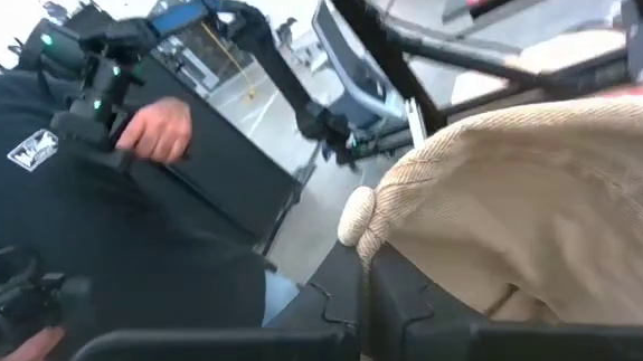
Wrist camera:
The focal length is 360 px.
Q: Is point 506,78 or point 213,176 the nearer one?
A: Point 506,78.
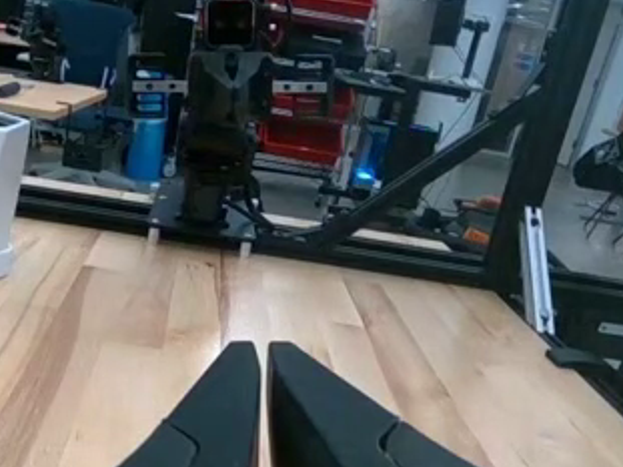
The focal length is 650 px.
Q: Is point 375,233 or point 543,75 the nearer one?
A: Point 543,75.
